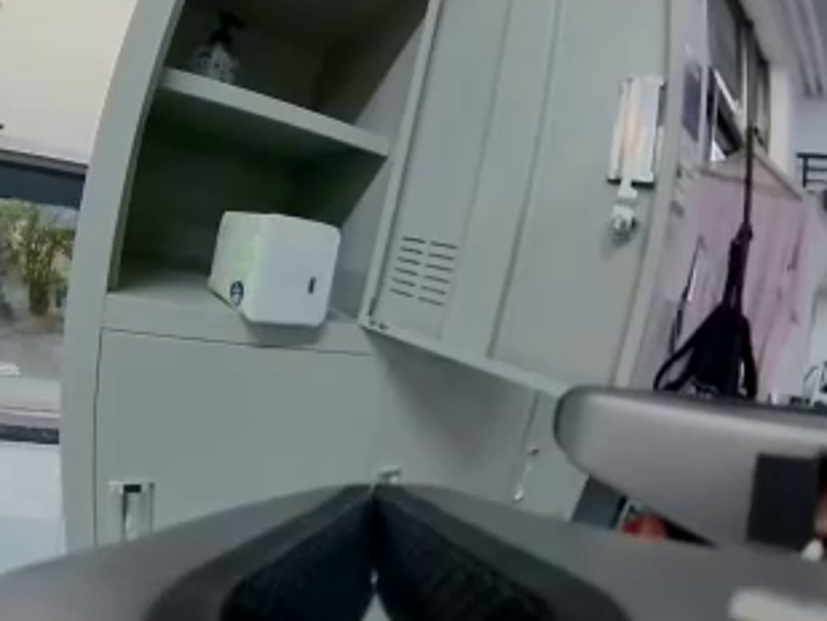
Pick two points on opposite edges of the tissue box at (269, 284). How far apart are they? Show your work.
True size ≈ 9.5 cm
Endpoints: (262, 326), (282, 215)
Apparent size = √((282 - 262)² + (326 - 215)²) = 113 px
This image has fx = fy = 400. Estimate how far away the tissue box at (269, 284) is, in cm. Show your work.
Depth = focal length × true size / apparent size = 400 × 9.5 / 113 = 33.6 cm
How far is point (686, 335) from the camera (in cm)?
113.6
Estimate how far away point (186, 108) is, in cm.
40.1
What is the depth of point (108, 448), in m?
0.31
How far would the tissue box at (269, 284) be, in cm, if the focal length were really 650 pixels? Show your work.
Depth = focal length × true size / apparent size = 650 × 9.5 / 113 = 54.6 cm
